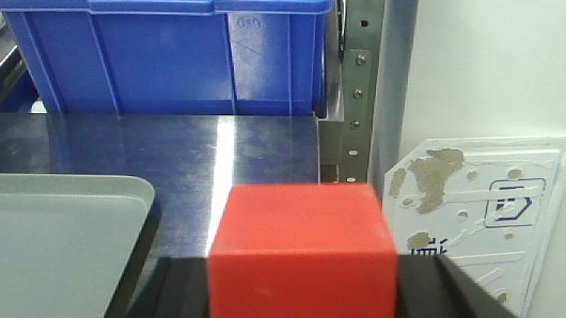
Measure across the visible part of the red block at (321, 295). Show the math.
True span ≈ 3.3 cm
Opposite edges: (209, 295), (395, 295)
Span in the image = 395 − 209 = 186 px
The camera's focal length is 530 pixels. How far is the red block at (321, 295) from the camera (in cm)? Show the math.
Distance = focal length × true span ÷ span in the image = 530 × 3.3 ÷ 186 = 9.4 cm
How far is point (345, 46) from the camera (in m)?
0.685
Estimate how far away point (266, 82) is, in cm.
57.6
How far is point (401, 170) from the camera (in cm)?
87.1
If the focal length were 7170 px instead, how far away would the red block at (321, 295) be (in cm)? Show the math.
Distance = focal length × true span ÷ span in the image = 7170 × 3.3 ÷ 186 = 127.2 cm
